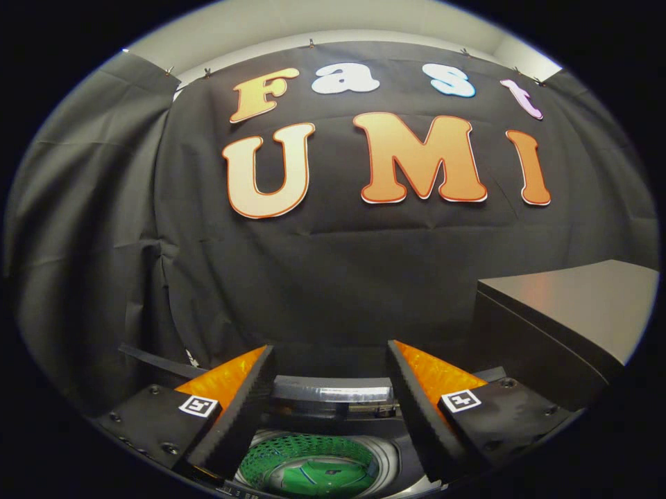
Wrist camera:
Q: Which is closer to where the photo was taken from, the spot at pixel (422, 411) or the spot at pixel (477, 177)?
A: the spot at pixel (422, 411)
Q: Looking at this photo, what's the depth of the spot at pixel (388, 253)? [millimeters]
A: 584 mm
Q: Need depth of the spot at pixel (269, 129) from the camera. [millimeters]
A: 636 mm
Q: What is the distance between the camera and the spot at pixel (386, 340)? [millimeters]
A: 601 mm
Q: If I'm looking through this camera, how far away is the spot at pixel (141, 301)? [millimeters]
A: 545 mm
